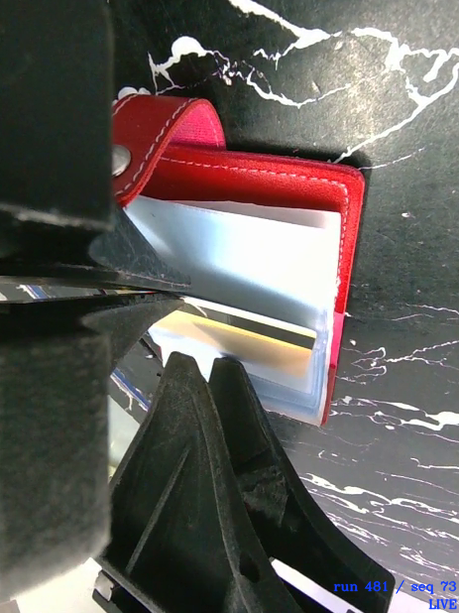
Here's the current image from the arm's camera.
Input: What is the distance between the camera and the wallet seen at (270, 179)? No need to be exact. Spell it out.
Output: one hundred twelve millimetres
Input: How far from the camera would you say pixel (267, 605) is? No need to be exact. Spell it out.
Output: one hundred eighteen millimetres
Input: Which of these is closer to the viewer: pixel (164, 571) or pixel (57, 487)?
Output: pixel (57, 487)
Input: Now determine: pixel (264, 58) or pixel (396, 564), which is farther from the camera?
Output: pixel (396, 564)
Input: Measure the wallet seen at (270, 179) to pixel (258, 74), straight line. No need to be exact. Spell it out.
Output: twenty-eight millimetres
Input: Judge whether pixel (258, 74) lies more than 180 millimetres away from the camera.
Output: no
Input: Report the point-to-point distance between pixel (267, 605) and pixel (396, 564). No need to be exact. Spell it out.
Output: four hundred seventeen millimetres
